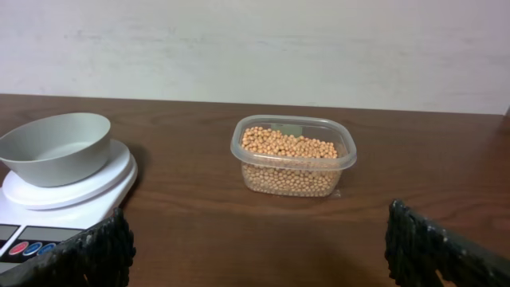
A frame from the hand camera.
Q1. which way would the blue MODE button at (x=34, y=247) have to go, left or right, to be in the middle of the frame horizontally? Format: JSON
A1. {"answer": "right"}

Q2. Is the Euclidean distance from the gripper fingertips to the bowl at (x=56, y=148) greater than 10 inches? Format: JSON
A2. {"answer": true}

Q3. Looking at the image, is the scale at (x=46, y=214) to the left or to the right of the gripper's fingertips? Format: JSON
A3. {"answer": "left"}

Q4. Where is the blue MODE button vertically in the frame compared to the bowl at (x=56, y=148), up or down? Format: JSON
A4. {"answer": "down"}

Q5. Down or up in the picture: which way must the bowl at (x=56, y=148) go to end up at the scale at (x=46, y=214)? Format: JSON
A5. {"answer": "down"}

